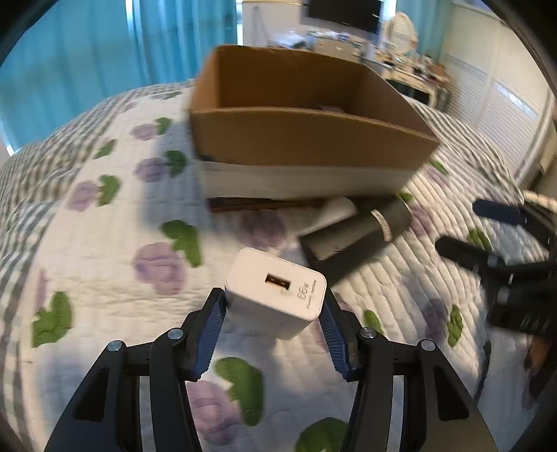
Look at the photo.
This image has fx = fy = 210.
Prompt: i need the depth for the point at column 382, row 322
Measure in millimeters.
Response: 160 millimeters from the camera.

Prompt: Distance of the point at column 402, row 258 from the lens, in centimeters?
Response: Depth: 19.4 centimeters.

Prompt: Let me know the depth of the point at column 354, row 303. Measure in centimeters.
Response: Its depth is about 17.0 centimeters.

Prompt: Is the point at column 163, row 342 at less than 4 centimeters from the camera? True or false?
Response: False

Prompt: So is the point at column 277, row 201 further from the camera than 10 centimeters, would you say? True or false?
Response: True

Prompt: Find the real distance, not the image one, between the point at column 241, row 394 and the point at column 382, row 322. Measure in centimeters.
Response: Around 13.0 centimeters, point to point.

